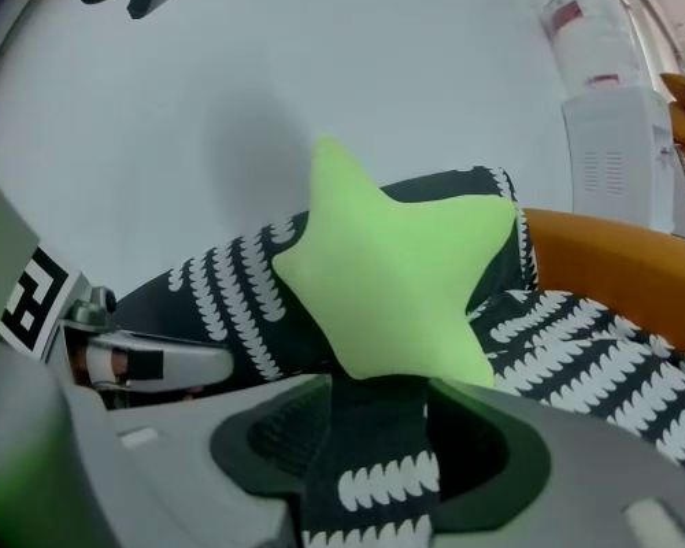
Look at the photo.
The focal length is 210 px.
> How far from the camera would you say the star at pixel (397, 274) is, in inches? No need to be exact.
From the lens, the star at pixel (397, 274) is about 8 inches away.
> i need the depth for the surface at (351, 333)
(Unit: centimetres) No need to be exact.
The surface at (351, 333) appears at a camera distance of 24 centimetres.
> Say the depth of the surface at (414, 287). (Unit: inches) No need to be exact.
The surface at (414, 287) sits 8 inches from the camera.
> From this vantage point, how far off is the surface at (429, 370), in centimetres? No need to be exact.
The surface at (429, 370) has a depth from the camera of 20 centimetres.
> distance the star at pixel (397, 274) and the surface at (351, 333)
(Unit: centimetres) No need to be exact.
The segment joining the star at pixel (397, 274) and the surface at (351, 333) has a length of 9 centimetres.
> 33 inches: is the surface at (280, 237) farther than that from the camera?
No
